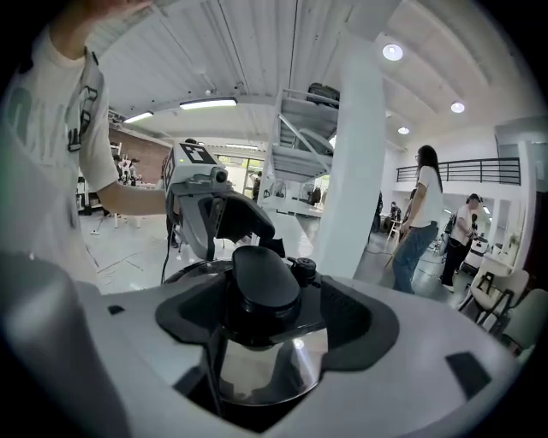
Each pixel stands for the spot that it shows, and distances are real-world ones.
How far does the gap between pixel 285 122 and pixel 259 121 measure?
2874mm

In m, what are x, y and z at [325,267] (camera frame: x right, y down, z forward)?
(0.311, 0.314, 0.691)

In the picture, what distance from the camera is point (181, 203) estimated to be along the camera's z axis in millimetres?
134

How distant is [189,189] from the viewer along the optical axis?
0.156 meters

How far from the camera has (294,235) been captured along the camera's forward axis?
65.28 inches

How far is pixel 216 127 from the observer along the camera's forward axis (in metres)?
3.488

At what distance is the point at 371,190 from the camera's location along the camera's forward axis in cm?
59.9

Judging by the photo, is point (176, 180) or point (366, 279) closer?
point (176, 180)

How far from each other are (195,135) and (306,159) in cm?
482.7

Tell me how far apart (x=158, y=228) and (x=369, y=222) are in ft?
11.147

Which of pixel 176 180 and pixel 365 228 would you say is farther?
pixel 365 228

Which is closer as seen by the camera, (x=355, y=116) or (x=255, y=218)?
(x=255, y=218)

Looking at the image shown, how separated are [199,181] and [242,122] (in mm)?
3954

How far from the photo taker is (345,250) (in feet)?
2.179

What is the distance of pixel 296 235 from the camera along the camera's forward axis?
166.9cm

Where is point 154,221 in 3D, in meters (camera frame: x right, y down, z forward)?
(-2.860, 0.203, 2.489)

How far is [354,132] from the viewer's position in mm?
560
